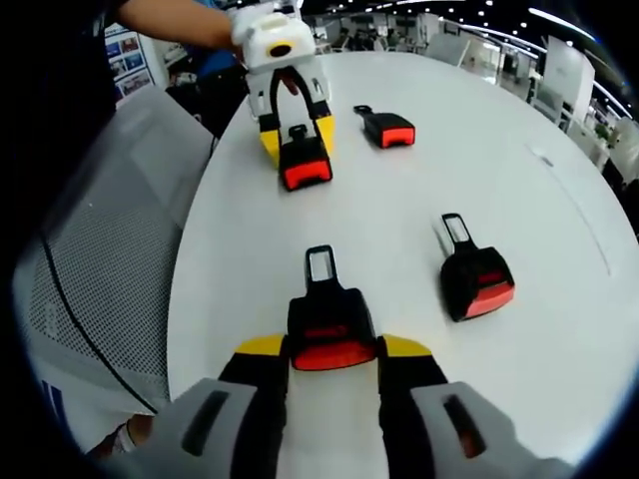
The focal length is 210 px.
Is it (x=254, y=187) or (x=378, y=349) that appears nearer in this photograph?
(x=378, y=349)

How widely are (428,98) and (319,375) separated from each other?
1.746ft

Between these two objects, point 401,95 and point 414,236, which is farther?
point 401,95

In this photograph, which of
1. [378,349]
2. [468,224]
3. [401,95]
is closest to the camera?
[378,349]

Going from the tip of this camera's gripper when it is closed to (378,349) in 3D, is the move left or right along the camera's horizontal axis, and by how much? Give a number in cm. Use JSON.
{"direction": "right", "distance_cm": 2.3}

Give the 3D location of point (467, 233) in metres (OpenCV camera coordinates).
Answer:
(0.114, -0.009, 0.145)

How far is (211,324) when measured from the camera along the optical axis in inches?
5.65

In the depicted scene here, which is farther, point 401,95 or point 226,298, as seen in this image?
point 401,95

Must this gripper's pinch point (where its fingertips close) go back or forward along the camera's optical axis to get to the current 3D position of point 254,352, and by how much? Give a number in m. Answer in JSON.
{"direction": "back", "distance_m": 0.042}

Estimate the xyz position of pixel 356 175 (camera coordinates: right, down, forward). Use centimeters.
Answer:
(3.1, -7.3, 21.4)

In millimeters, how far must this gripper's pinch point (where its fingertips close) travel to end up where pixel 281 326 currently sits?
40

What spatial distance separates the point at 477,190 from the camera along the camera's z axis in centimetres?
18.6

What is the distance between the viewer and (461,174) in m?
0.202

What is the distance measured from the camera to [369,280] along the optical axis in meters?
0.150

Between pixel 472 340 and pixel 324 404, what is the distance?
110 mm

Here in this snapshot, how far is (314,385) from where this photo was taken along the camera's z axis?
0.114 metres

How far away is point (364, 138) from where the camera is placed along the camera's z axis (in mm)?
257

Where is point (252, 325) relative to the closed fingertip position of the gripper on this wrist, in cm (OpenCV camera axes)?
(-6.0, -0.1, 1.6)

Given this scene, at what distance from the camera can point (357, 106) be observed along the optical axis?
0.316 m

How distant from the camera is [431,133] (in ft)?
0.839

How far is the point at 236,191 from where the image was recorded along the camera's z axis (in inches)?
9.04

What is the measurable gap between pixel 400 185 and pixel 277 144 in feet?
0.475

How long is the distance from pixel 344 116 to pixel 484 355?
0.369 meters

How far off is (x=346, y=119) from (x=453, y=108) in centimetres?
25.3

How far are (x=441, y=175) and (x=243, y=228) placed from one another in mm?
220

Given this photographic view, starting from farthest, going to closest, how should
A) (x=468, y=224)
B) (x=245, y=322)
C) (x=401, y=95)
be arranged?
1. (x=401, y=95)
2. (x=468, y=224)
3. (x=245, y=322)

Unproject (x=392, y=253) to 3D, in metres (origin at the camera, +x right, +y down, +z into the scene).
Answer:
(0.051, 0.008, 0.159)
